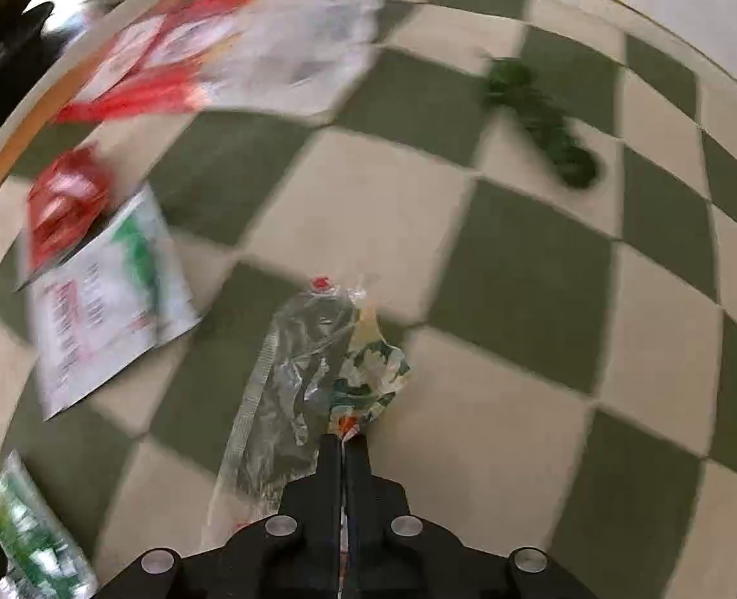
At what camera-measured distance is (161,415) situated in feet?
0.482

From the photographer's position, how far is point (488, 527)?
131 millimetres

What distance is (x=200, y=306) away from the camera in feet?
0.535

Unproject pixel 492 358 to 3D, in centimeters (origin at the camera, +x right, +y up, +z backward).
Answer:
(5.1, -2.3, -15.6)

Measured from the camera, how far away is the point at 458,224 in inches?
6.97

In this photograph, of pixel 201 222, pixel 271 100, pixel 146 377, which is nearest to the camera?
pixel 146 377

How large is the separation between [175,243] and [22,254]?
0.395ft

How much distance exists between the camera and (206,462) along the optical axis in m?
0.140

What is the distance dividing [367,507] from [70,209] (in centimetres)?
21.5

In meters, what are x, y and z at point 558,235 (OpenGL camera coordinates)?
(0.092, 0.033, -0.177)

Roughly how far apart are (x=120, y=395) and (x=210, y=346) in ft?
0.165

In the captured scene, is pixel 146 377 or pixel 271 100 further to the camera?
pixel 271 100

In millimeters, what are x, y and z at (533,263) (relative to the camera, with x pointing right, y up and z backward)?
(75, 18, -171)

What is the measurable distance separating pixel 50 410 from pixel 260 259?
0.132 m

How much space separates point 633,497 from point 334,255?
6.83 inches

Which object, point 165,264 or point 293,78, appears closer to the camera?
point 165,264

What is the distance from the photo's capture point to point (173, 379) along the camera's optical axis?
0.500ft

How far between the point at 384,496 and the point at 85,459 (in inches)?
5.76

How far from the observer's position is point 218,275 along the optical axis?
0.552 feet

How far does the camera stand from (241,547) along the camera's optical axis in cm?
6.4

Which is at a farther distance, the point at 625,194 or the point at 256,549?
the point at 625,194

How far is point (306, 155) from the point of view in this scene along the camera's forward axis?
19.2 cm

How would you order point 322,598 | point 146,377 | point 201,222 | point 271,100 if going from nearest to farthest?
point 322,598
point 146,377
point 201,222
point 271,100
